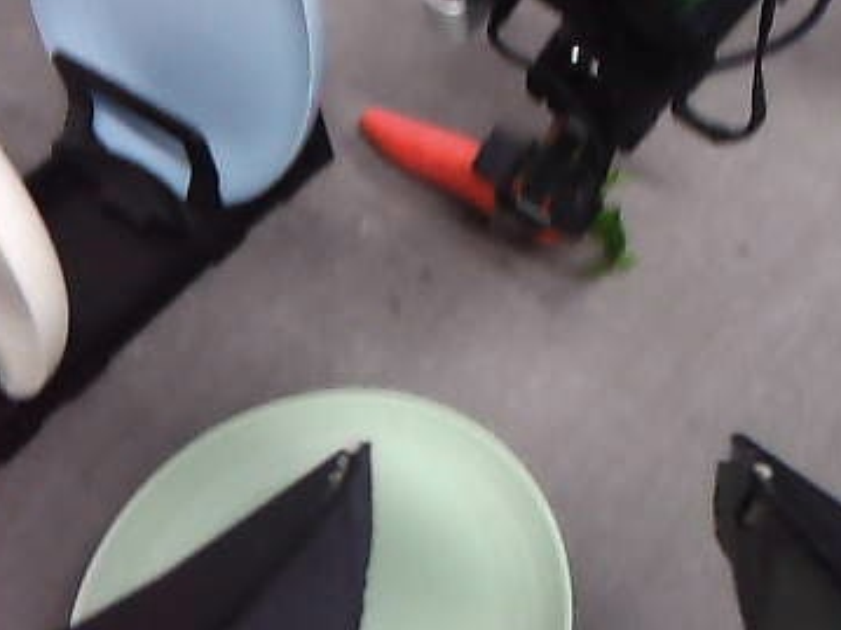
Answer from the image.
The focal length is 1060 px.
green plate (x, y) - <465, 586>
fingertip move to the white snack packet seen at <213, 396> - No white snack packet in this image.
